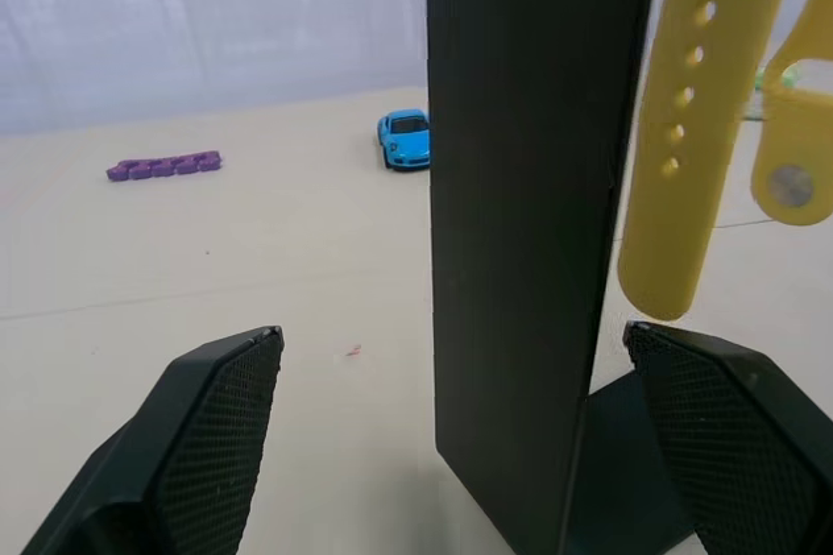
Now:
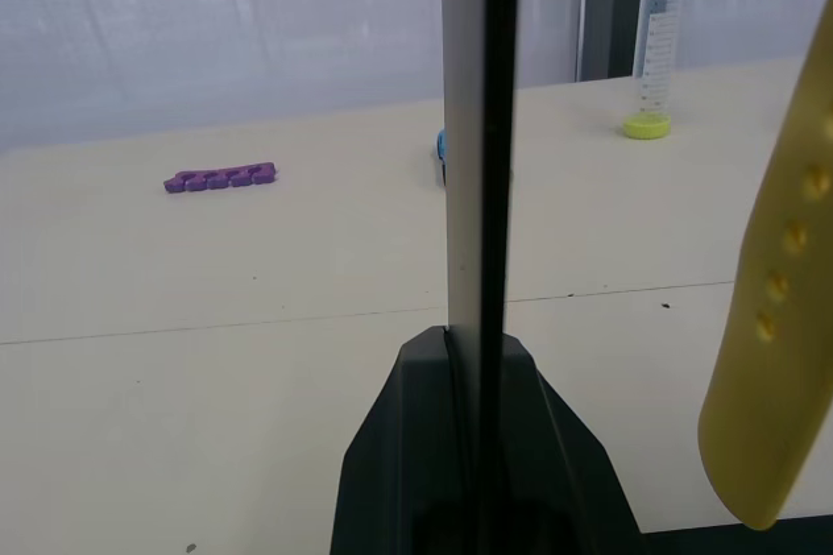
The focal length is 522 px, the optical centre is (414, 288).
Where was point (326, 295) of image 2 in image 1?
[280, 259]
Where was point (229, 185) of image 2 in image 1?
[175, 172]
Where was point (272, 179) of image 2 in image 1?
[217, 167]
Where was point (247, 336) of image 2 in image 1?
[207, 296]
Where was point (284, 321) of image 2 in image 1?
[242, 281]
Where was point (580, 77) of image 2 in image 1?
hidden
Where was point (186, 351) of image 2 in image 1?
[149, 313]
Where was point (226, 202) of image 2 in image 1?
[171, 188]
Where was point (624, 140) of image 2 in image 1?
hidden
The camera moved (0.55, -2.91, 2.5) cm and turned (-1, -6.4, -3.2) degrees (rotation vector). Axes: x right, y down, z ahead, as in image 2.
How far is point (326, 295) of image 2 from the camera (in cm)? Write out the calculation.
In image 1: (280, 259)
Lens distortion: small
Corrected for the turn = (280, 259) rotated by (1, 6.4, 3.2) degrees = (343, 245)
Shift in y = 245 - 295 = -50 px
Pixels from centre = 245 - 288 = -43 px
Depth = (focal length * move down - pixels from centre * move ahead) / shift = (522 * (-2.91) - (-43) * 2.5) / (-50) = (-1519.02 - (-107.5)) / (-50) = -1411.52 / (-50) = 28.2 cm
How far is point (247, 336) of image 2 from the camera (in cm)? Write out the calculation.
In image 1: (207, 296)
Lens distortion: small
Corrected for the turn = (207, 296) rotated by (1, 6.4, 3.2) degrees = (272, 277)
Shift in y = 277 - 336 = -59 px
Pixels from centre = 277 - 288 = -11 px
Depth = (focal length * move down - pixels from centre * move ahead) / shift = (522 * (-2.91) - (-11) * 2.5) / (-59) = (-1519.02 - (-27.5)) / (-59) = -1491.52 / (-59) = 25.3 cm
